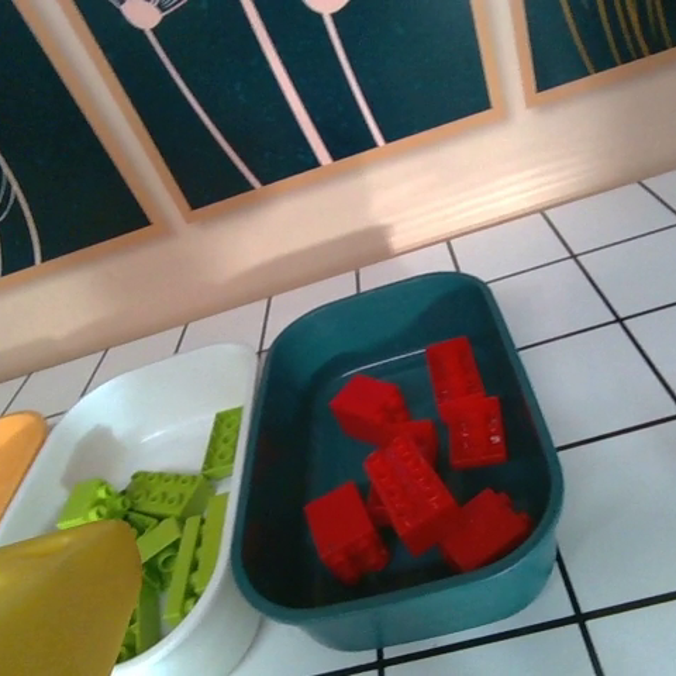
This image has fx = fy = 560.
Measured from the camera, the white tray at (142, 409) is 45 cm away.
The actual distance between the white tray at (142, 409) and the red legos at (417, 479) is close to 27 cm.
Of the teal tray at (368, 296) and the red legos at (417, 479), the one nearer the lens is the red legos.
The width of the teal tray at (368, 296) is 16 cm.
